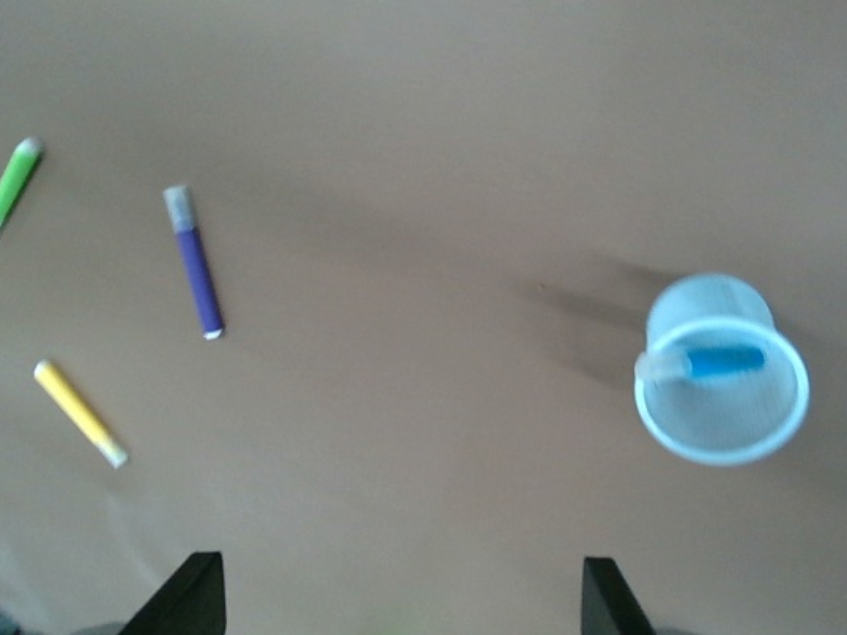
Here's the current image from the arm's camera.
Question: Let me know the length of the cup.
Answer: Somewhere around 4.9 inches.

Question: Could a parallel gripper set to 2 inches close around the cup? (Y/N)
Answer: N

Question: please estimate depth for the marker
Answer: Its depth is about 14.8 inches.

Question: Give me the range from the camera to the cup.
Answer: Close to 15.1 inches.

